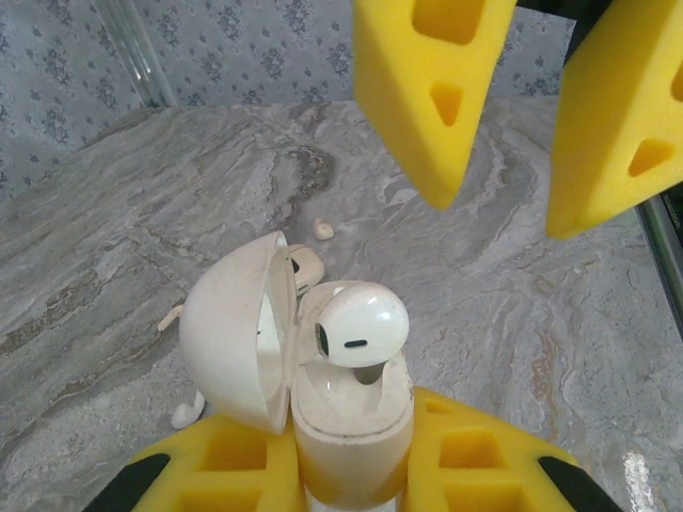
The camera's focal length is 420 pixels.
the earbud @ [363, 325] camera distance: 0.066 metres
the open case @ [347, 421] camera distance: 0.063 metres
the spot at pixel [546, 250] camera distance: 0.335 metres
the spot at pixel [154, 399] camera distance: 0.287 metres
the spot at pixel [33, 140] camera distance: 0.573 metres
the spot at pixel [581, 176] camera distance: 0.063 metres
